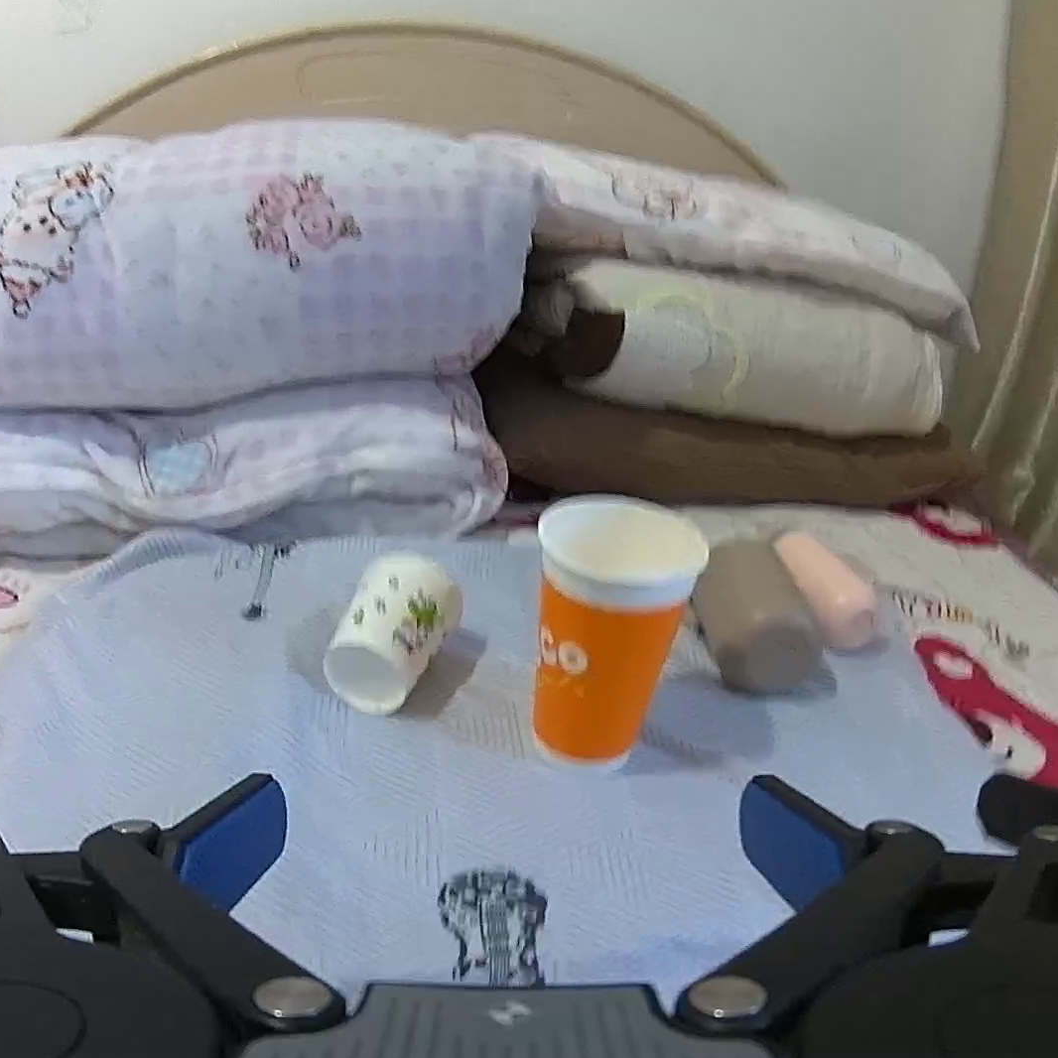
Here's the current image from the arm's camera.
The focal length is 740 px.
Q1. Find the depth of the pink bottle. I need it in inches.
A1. That's 20.3 in.

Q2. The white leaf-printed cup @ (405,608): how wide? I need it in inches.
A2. About 2.2 in.

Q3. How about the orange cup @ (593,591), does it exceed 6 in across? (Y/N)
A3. N.

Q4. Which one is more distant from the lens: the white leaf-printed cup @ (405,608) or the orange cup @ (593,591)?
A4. Probably the white leaf-printed cup.

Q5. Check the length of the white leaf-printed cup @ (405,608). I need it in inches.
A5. I'd guess 3.9 in.

